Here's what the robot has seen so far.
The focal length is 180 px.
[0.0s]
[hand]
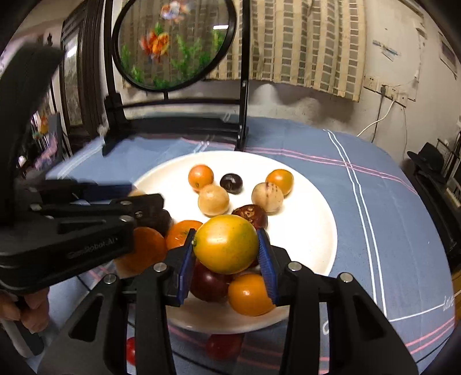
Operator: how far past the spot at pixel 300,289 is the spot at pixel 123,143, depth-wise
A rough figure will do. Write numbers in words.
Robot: Three hundred forty-seven millimetres.
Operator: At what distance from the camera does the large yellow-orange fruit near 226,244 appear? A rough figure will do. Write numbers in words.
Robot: Ninety-four millimetres.
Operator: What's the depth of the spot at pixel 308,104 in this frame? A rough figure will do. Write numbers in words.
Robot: Eight hundred eleven millimetres.
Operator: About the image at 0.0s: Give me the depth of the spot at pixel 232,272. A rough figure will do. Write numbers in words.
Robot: Ninety-eight millimetres.
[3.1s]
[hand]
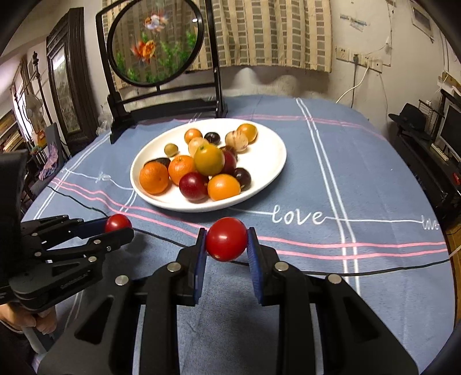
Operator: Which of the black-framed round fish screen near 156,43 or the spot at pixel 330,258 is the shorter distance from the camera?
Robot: The spot at pixel 330,258.
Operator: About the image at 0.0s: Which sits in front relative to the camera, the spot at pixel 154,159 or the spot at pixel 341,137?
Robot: The spot at pixel 154,159.
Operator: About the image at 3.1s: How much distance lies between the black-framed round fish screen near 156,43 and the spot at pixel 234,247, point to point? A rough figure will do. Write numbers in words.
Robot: Four hundred ninety-nine millimetres.
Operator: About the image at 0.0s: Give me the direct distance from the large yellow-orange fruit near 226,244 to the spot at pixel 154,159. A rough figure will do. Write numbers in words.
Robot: Two hundred eighty-six millimetres.
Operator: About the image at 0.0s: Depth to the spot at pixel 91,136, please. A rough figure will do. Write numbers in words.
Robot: One thousand ninety-six millimetres.
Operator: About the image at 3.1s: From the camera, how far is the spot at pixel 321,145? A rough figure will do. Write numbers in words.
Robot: Two hundred ninety-nine millimetres.
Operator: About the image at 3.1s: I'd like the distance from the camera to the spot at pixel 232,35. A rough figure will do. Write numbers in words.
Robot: Six hundred ninety-six millimetres.
